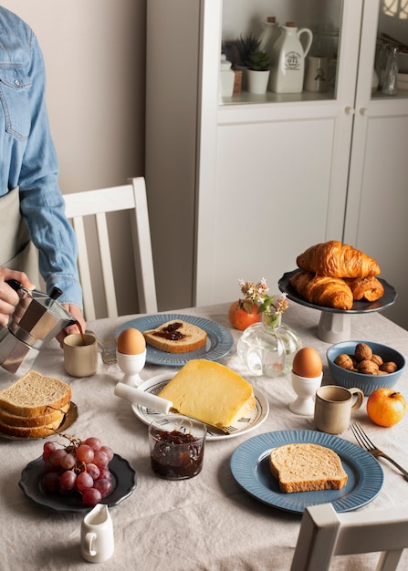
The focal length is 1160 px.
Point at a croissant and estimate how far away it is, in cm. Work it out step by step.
Pixel: (337, 261)
Edges: (298, 256), (379, 266)
Apparent size = sqrt((379 - 298)**2 + (266 - 256)**2) = 82 px
Real size ~ 16.2 cm
Depth = focal length * real size / apparent size = 1160 * 16.2 / 82 = 229.2 cm
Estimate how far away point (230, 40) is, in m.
2.956
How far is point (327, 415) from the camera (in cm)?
198.9
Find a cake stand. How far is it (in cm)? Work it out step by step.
Pixel: (338, 317)
Edges: (279, 289), (391, 305)
Apparent size = sqrt((391 - 279)**2 + (305 - 289)**2) = 113 px
Real size ~ 22.3 cm
Depth = focal length * real size / apparent size = 1160 * 22.3 / 113 = 228.9 cm
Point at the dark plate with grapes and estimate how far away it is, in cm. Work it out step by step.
Pixel: (75, 498)
Edges: (23, 490), (136, 483)
Apparent size = sqrt((136 - 23)**2 + (490 - 483)**2) = 113 px
Real size ~ 17.7 cm
Depth = focal length * real size / apparent size = 1160 * 17.7 / 113 = 181.7 cm
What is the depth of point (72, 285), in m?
2.324
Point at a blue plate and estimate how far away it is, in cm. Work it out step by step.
Pixel: (297, 502)
Edges: (231, 463), (382, 480)
Apparent size = sqrt((382 - 231)**2 + (480 - 463)**2) = 152 px
Real size ~ 24.7 cm
Depth = focal length * real size / apparent size = 1160 * 24.7 / 152 = 188.5 cm
